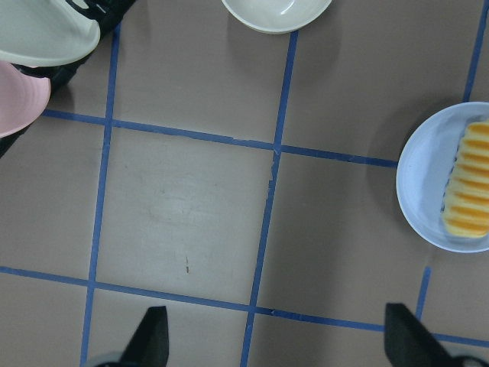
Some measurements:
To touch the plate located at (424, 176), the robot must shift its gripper 232 mm to the right, 32 mm up and 340 mm forward.
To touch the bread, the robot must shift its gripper 275 mm to the right, 30 mm up and 306 mm forward.
